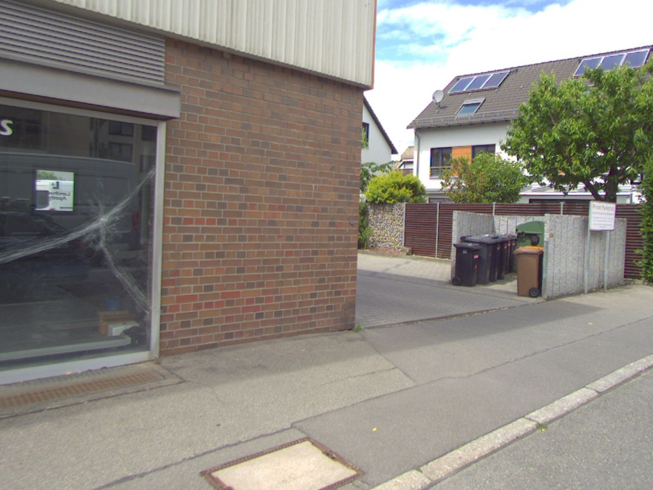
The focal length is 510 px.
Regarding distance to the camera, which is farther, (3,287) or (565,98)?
(565,98)

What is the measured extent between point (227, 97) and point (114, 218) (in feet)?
5.46

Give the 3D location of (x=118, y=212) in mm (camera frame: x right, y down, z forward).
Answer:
(-1895, -283, 4635)

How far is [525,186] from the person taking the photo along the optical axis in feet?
72.3

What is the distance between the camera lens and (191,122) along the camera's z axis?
5049 millimetres

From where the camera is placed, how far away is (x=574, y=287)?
1077cm

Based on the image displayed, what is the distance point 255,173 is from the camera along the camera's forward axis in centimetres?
555

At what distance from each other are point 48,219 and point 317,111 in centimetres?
1086

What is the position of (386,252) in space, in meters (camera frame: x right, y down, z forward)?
(2.20, 0.26, 18.85)

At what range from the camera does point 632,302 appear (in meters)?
9.75

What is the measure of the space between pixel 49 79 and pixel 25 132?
11189 millimetres

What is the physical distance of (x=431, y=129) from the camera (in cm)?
3007

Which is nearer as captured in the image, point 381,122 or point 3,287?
point 3,287

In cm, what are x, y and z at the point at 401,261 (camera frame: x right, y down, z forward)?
(240, 48, 1639)

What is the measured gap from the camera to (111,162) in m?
4.59

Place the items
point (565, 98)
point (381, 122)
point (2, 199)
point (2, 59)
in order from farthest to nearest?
point (381, 122), point (565, 98), point (2, 199), point (2, 59)

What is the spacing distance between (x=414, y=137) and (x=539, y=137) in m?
16.6

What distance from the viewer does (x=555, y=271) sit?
1022 cm

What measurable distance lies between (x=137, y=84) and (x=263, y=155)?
63.8 inches

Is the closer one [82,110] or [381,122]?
[82,110]

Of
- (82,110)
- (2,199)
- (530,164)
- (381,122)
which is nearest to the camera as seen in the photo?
(82,110)

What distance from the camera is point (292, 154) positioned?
19.1ft

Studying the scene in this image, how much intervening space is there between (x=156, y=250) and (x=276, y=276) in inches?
57.0
